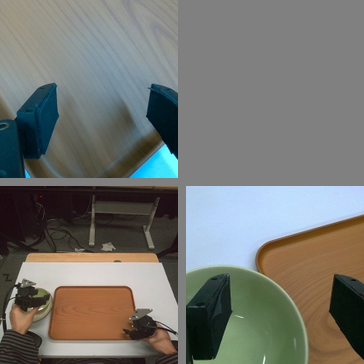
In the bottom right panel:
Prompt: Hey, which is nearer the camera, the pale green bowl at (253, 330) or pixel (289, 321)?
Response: pixel (289, 321)

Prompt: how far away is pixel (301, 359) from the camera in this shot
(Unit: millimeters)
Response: approximately 128 mm

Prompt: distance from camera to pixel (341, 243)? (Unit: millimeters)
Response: approximately 270 mm

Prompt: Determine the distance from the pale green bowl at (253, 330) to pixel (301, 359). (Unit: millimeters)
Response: approximately 65 mm

